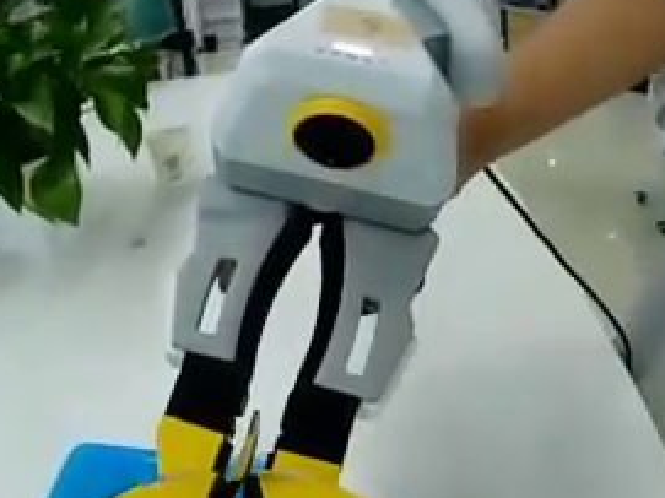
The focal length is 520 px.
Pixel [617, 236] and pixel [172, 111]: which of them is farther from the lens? pixel [617, 236]
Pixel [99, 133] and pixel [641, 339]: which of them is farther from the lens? pixel [99, 133]
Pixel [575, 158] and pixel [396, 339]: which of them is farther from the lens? pixel [575, 158]
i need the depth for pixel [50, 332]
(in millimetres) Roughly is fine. 438 mm
